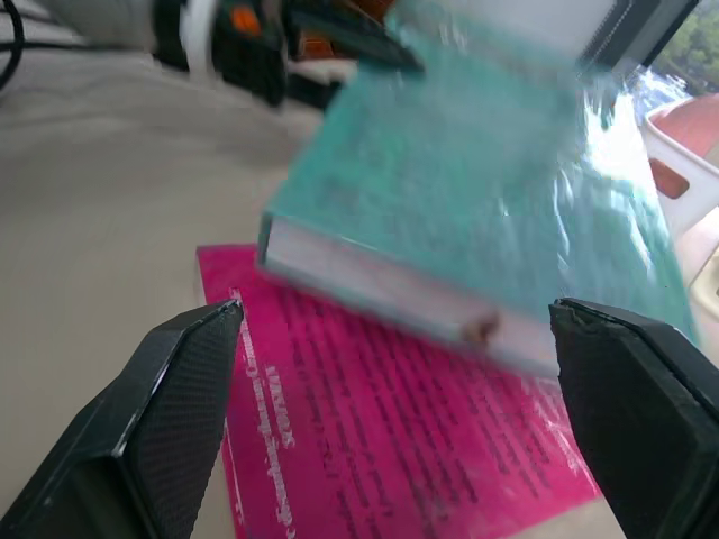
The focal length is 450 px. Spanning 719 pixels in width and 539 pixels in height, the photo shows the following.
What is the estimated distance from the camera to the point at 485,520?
14.9 centimetres

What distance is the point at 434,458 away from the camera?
0.527 ft

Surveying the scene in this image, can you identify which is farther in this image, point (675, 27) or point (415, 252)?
point (675, 27)

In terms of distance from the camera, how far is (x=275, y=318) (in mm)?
186

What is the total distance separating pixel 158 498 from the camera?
6.2 cm

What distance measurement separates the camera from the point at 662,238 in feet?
0.635

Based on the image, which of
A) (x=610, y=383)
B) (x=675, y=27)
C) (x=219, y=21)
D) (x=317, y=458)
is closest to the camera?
(x=610, y=383)

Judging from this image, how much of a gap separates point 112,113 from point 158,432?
0.276 m

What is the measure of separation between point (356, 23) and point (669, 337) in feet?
0.662

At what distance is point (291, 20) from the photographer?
21.4cm

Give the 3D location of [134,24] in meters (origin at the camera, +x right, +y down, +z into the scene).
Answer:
(-0.115, -0.129, 0.230)

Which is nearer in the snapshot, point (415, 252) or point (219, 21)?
point (415, 252)

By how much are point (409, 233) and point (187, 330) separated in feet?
0.318

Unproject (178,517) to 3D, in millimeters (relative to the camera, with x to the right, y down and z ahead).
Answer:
(-26, 37, 66)

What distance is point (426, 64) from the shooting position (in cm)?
23.6

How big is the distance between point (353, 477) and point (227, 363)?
7.8 cm

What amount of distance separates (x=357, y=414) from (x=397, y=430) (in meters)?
0.016

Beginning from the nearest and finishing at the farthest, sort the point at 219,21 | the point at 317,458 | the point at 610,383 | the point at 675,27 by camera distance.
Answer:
the point at 610,383, the point at 317,458, the point at 219,21, the point at 675,27

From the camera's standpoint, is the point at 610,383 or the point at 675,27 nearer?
the point at 610,383

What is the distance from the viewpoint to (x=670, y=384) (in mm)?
64

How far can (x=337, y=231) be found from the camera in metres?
0.151

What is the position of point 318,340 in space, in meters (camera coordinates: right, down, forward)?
(-0.014, 0.030, 0.183)

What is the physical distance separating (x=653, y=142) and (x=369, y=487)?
0.368 metres
